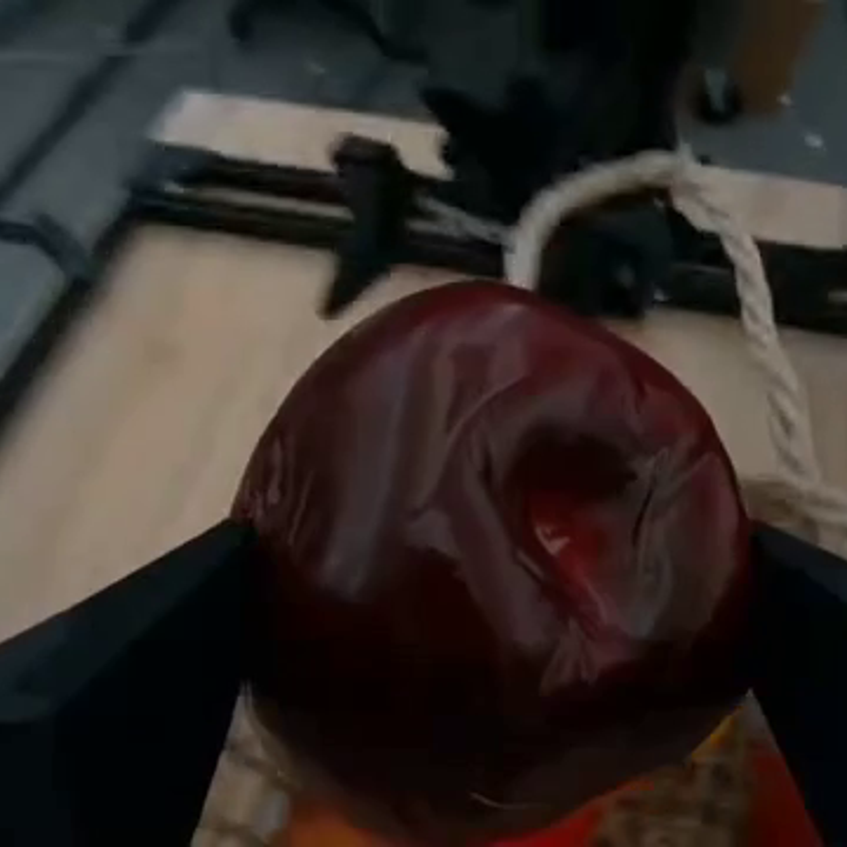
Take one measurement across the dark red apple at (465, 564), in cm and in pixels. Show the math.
Real span ≈ 6.6 cm
Edge pixels: (250, 671), (718, 441)
Apparent span = √((718 − 250)² + (671 − 441)²) = 521 px
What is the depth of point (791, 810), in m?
0.328
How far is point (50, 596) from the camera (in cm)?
43.6
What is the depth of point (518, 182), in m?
0.379
